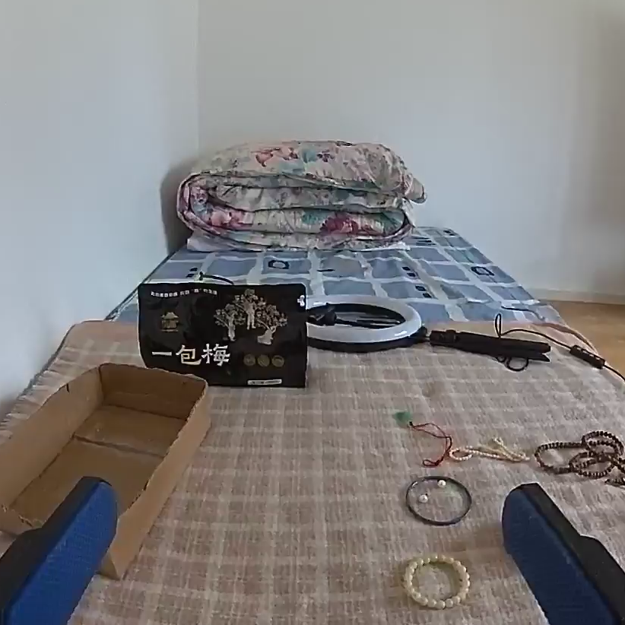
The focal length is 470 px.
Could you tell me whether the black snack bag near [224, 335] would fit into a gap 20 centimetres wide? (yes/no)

yes

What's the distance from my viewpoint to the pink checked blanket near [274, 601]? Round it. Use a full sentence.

The distance between the lens and the pink checked blanket near [274, 601] is 35 centimetres.

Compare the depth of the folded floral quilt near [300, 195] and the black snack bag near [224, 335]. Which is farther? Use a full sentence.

Given the folded floral quilt near [300, 195] and the black snack bag near [224, 335], the farther one from the lens is the folded floral quilt.

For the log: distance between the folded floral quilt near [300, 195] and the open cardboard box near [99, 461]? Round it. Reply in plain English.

Straight-line distance, the folded floral quilt near [300, 195] to the open cardboard box near [99, 461]: 108 centimetres.

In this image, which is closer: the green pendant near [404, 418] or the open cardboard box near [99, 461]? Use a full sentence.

When the green pendant near [404, 418] and the open cardboard box near [99, 461] are compared by distance to the camera, the closer is the open cardboard box.

